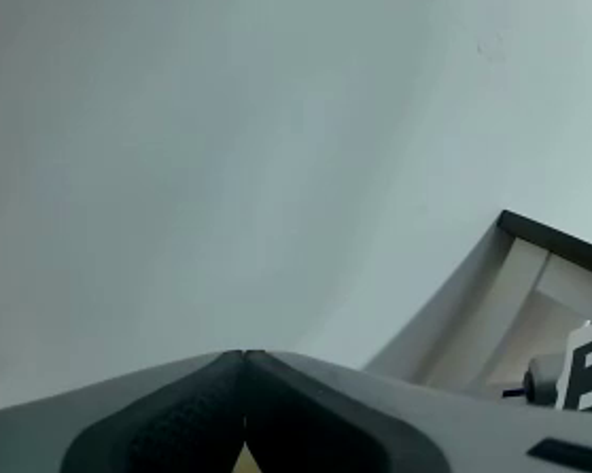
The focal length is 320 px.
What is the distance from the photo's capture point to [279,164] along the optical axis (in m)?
0.239

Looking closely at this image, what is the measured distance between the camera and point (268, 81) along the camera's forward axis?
0.210 m

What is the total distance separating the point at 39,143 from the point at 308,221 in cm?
21.1

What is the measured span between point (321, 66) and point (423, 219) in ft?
0.638

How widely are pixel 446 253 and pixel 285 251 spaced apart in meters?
0.219

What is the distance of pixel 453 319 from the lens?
44.2cm

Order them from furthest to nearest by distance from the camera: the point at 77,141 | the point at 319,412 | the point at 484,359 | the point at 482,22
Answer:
1. the point at 484,359
2. the point at 482,22
3. the point at 77,141
4. the point at 319,412

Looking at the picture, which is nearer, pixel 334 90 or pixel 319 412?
pixel 319 412

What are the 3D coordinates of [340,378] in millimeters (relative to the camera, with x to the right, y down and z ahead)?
(13, 41, 91)

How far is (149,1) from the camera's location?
154mm

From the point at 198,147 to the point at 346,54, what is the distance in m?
0.137

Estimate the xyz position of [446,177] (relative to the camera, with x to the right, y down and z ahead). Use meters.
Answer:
(0.162, -0.060, 0.330)

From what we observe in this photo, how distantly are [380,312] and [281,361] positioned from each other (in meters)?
0.280

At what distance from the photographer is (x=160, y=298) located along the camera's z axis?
0.236 m

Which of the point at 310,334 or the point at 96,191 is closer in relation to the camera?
the point at 96,191

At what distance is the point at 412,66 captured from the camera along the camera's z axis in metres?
0.259

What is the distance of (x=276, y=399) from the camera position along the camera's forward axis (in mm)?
91

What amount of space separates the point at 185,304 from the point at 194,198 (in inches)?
3.54

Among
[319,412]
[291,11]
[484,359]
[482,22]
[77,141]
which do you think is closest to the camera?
[319,412]

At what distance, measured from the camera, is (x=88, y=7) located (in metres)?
0.139

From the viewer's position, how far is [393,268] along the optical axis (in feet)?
1.120

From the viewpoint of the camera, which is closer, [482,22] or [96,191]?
[96,191]

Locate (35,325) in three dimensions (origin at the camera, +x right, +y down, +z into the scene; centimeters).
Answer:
(-19.7, 7.5, 19.7)
